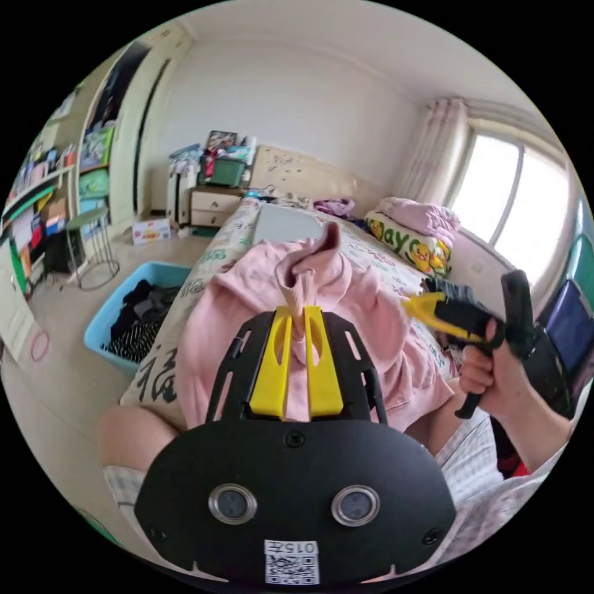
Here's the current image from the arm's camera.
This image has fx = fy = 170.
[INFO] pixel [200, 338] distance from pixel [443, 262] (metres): 1.85
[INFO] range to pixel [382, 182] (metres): 2.06
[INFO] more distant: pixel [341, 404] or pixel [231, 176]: pixel [231, 176]
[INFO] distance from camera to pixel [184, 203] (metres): 1.43
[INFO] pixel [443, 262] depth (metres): 1.25
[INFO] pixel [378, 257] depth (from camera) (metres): 1.06
